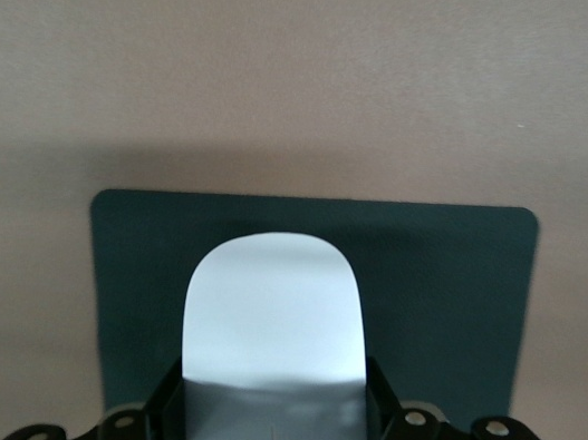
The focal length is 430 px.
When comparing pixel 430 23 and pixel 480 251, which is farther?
pixel 480 251

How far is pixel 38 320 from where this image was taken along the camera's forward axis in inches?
8.39

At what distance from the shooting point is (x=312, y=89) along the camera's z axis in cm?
18.1

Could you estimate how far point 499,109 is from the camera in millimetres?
179

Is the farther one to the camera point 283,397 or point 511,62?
point 511,62

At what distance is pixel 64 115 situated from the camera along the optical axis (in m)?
0.188

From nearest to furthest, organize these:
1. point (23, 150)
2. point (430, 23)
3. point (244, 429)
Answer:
point (244, 429) → point (430, 23) → point (23, 150)

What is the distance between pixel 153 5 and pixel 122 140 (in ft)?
0.190

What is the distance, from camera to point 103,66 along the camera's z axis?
18.3 centimetres

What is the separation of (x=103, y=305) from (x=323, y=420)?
5.03 inches

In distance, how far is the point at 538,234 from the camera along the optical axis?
192mm

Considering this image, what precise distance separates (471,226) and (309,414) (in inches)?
4.36

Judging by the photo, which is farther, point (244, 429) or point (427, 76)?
point (427, 76)

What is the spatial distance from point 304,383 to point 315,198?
8.4 cm

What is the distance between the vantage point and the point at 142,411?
11.9 centimetres

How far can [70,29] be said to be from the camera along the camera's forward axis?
18.0 cm

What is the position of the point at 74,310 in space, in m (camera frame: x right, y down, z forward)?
(-0.106, 0.044, 0.211)

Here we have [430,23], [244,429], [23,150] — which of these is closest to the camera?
[244,429]

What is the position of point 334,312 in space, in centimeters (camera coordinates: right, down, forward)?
(1.3, 2.9, 13.8)

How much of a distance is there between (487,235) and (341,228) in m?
0.066

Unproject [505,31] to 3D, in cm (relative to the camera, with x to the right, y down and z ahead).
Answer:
(8.7, -7.7, 17.2)

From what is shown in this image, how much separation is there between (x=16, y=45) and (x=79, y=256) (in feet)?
0.312

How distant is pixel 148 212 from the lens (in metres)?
0.197
